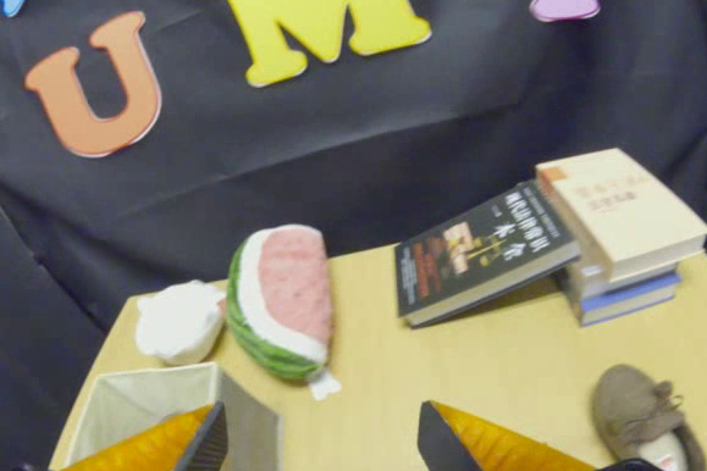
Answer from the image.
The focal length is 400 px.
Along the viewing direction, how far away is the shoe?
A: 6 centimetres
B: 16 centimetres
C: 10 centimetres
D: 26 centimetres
D: 26 centimetres
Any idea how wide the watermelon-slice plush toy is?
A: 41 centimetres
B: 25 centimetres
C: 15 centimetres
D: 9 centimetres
C: 15 centimetres
